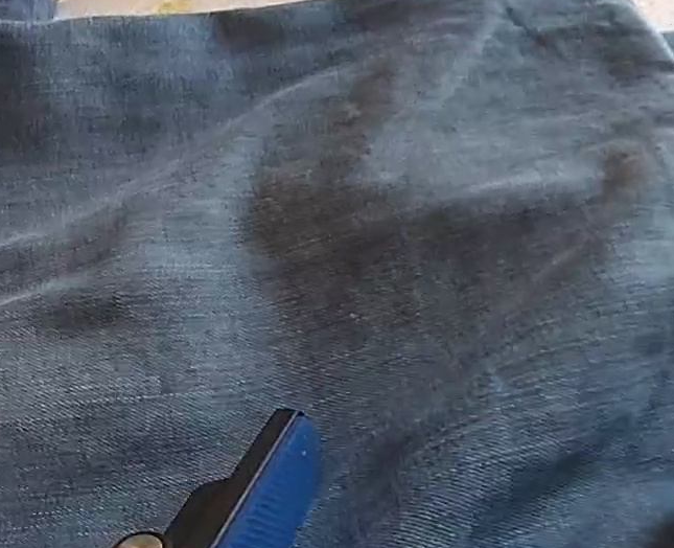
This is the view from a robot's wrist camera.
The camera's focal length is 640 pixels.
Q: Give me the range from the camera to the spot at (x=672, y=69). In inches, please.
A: 6.5 inches
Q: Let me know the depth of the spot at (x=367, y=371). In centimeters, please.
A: 12.3 centimeters
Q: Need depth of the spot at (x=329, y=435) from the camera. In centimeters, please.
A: 11.7 centimeters
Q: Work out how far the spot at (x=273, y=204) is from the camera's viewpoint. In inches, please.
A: 5.8 inches
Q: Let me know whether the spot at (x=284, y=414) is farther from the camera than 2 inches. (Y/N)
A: Y
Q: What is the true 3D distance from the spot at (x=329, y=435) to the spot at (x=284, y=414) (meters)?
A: 0.012 meters
